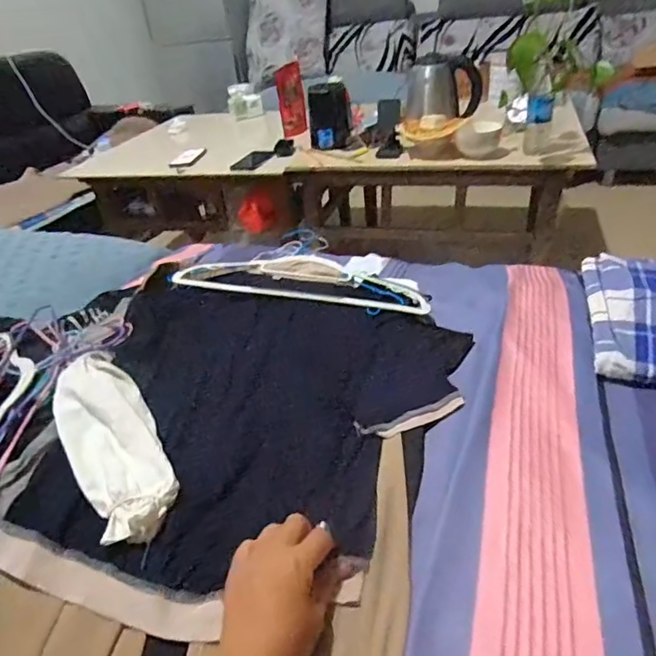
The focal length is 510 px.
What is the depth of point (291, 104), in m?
1.741
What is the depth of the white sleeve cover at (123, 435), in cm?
60.4
